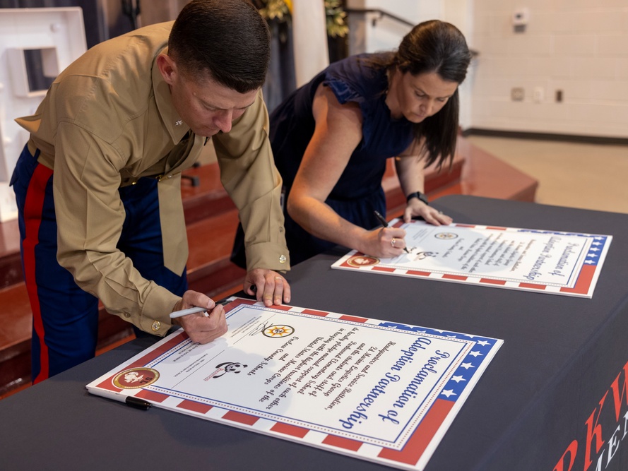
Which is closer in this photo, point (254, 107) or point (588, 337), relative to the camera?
point (588, 337)

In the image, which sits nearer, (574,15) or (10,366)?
(10,366)

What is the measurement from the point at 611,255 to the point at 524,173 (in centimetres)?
368

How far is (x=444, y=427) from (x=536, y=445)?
0.60ft

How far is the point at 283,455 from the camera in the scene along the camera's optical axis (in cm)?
82

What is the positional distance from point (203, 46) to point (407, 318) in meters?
0.57

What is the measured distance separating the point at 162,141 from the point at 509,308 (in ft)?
2.34

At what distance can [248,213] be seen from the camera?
149 cm

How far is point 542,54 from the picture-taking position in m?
6.45

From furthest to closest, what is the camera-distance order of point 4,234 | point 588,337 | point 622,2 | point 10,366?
1. point 622,2
2. point 4,234
3. point 10,366
4. point 588,337

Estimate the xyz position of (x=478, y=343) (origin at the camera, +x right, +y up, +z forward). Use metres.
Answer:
(0.26, -0.17, 1.07)

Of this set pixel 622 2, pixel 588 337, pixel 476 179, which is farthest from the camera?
pixel 622 2

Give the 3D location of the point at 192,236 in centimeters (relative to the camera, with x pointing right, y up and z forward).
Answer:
(-59, -1, 326)

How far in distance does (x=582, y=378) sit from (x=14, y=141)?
2.74 m

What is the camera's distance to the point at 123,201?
142cm

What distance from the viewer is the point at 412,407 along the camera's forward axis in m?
0.89

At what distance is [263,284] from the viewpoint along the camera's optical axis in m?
1.30

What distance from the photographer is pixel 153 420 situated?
0.91 meters

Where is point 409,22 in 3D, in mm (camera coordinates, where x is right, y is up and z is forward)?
(851, 1904, 5971)

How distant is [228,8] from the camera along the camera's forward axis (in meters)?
1.02

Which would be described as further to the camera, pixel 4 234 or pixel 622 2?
pixel 622 2

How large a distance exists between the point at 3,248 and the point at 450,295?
204 cm

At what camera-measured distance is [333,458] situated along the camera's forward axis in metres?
0.80
